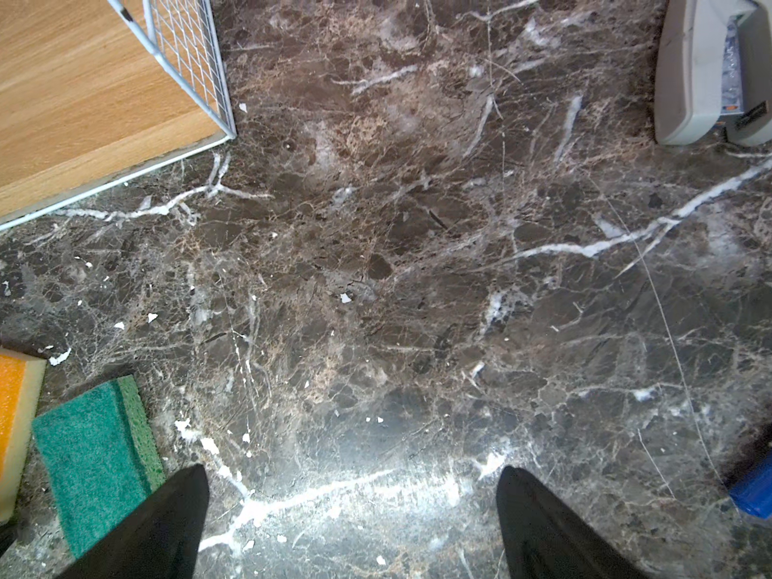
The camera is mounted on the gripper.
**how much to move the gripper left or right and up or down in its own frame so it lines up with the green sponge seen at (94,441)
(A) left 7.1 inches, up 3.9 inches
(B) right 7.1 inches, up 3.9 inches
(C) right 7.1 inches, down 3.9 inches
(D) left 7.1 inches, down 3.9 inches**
D

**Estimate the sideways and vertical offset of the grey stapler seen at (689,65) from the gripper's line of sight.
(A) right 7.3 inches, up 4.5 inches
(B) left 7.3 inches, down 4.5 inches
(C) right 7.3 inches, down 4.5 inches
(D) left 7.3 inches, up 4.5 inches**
A

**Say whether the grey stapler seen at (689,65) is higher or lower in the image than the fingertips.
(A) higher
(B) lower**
A

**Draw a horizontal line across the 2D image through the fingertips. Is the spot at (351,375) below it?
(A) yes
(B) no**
B

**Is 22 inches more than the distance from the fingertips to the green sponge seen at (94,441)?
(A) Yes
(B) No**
A

